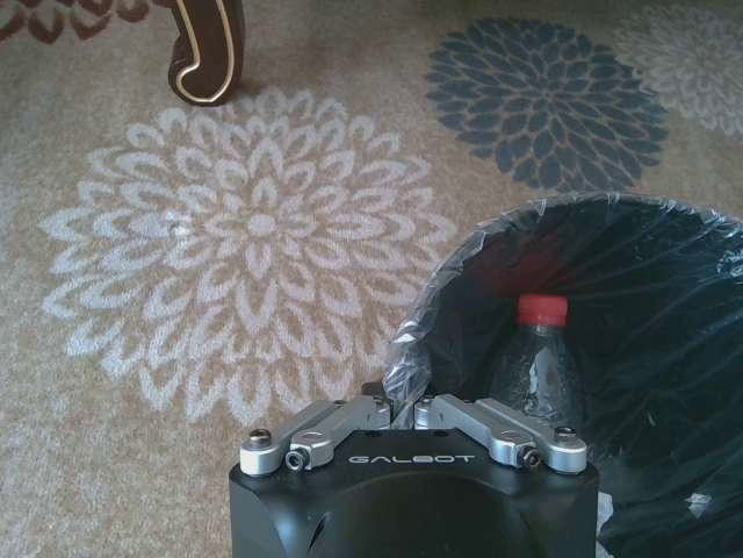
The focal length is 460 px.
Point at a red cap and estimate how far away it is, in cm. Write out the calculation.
Location: (538, 308)
Edges: (518, 307), (566, 311)
Apparent size = sqrt((566 - 518)^2 + (311 - 307)^2) = 48 px
Real size ≈ 2.6 cm
Depth = focal length * real size / apparent size = 460 * 2.6 / 48 = 24.9 cm
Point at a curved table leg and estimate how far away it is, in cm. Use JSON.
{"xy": [204, 72], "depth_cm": 55.5}
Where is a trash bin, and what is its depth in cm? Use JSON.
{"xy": [648, 270], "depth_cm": 23.2}
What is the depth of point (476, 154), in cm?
61.9
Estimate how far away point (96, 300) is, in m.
0.46
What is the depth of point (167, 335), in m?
0.46
